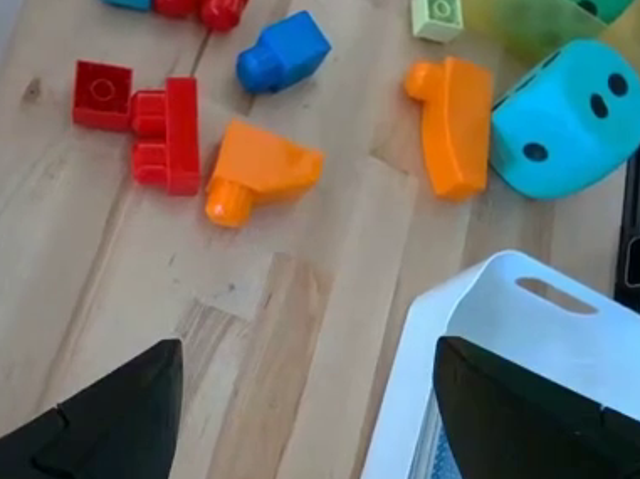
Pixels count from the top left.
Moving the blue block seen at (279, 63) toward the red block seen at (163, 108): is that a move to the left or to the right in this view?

Left.

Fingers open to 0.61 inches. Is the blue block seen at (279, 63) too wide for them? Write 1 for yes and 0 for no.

1

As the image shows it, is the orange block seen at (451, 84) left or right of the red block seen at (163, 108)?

Right.

